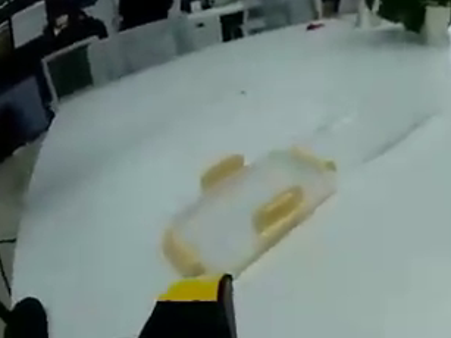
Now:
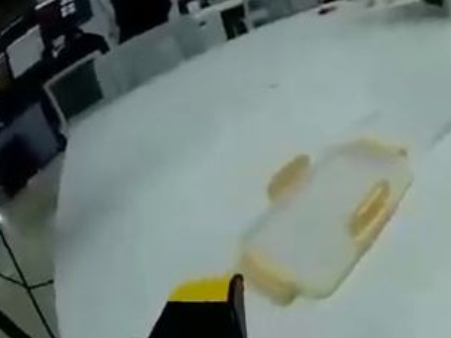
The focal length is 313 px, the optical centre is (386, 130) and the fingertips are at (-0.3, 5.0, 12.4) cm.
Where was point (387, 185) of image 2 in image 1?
[300, 192]
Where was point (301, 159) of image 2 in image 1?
[235, 159]
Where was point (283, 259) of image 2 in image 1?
[198, 244]
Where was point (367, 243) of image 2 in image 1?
[273, 240]
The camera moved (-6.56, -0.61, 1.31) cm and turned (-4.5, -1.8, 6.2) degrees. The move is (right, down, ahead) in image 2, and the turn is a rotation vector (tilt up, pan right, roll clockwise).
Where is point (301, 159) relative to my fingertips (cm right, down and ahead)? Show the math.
In image 1: (235, 159)
Lens distortion: too large to triangulate
Depth by eye ≈ 30.9 cm
Right of the camera ≈ -8.6 cm
Down from the camera ≈ 2.9 cm
Offset = (right, down, depth) - fingertips = (-8.6, 2.9, 30.9) - (-0.3, 5.0, 12.4) = (-8.3, -2.1, 18.5) cm
Is that point where the fingertips would close? no
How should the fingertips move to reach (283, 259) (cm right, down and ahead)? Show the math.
In image 1: (198, 244)
Lens distortion: too large to triangulate
Depth by eye ≈ 24.2 cm
Right of the camera ≈ -8.8 cm
Down from the camera ≈ 11.1 cm
Offset = (right, down, depth) - fingertips = (-8.8, 11.1, 24.2) - (-0.3, 5.0, 12.4) = (-8.5, 6.1, 11.8) cm
Is that point where the fingertips would close? no
